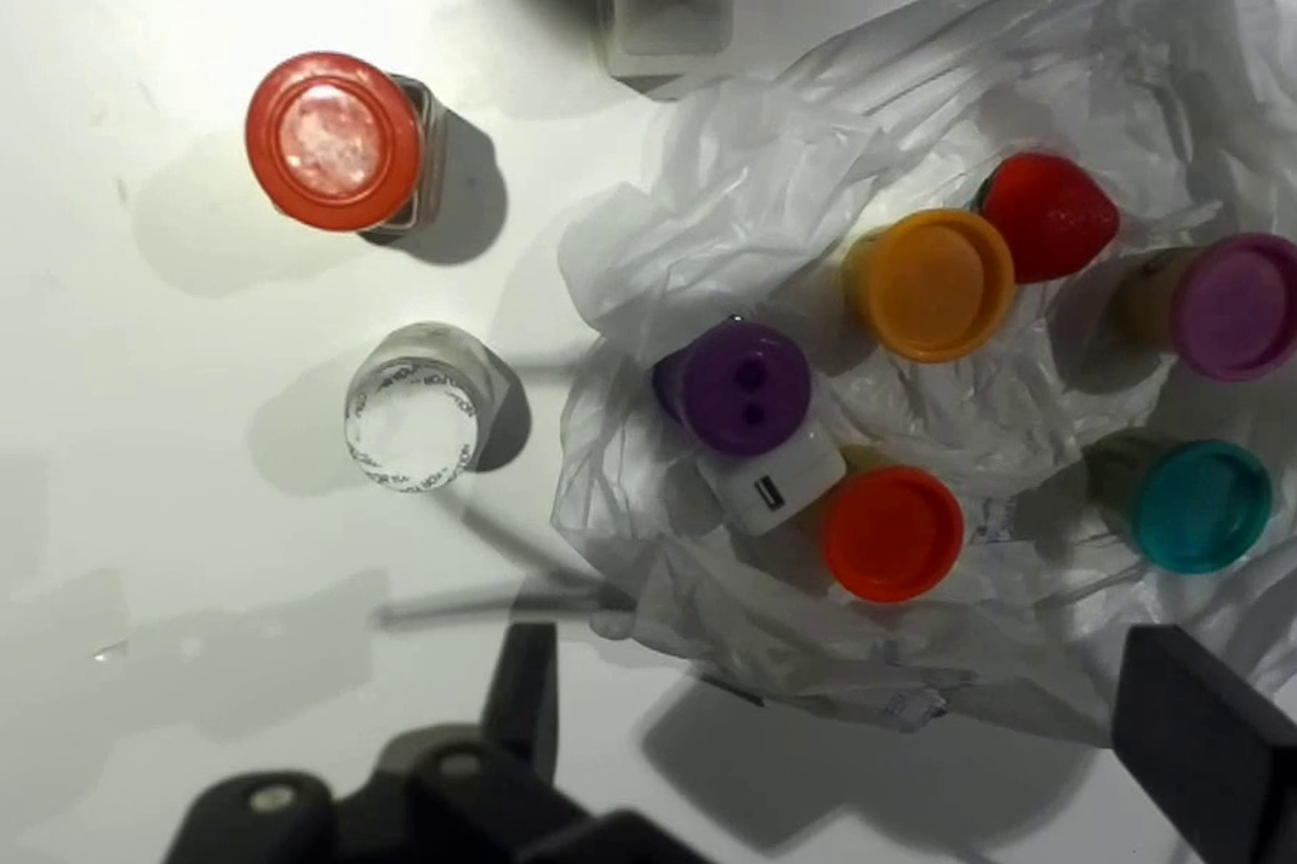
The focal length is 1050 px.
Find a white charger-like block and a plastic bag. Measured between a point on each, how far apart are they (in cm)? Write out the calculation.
White charger-like block: pixel (770, 486), depth ≈ 37.1 cm
Plastic bag: pixel (1207, 97), depth ≈ 38.3 cm
Offset in the image plane ≈ 21.5 cm
Depth offset = 38.3 − 37.1 = 1.2 cm
Distance = √(offset in the image plane² + depth offset²) = √(21.5² + 1.2²) = 21.5 cm
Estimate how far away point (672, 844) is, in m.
0.09
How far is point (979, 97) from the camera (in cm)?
36.7
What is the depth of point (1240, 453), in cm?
38.0
